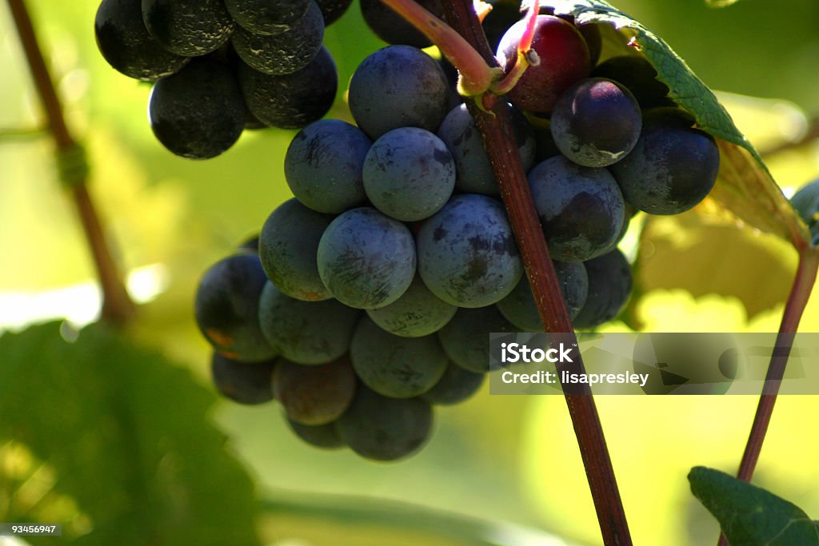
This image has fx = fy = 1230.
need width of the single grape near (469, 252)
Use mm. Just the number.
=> 18
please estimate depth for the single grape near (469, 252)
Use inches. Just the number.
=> 7.4
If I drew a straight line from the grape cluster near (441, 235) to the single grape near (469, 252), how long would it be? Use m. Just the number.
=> 0.005
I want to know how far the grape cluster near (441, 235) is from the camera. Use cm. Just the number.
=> 19.1
